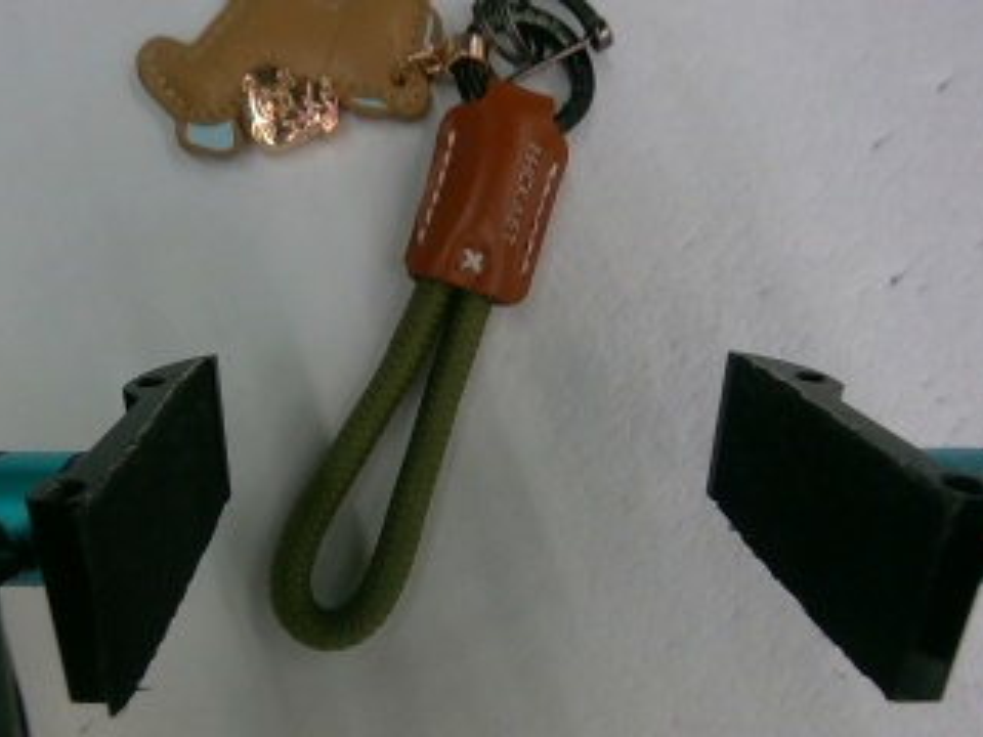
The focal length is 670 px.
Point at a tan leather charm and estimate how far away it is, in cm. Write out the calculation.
Position in the image: (502, 145)
Opposite edges: (463, 286), (518, 91)
Size in pixels = √((518 - 463)² + (286 - 91)²) = 203 px
True size ≈ 3.7 cm
Depth = focal length · true size / size in pixels = 670 · 3.7 / 203 = 12.2 cm
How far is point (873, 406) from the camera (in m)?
0.131
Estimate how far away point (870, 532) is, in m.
0.071
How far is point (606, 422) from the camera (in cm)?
12.9
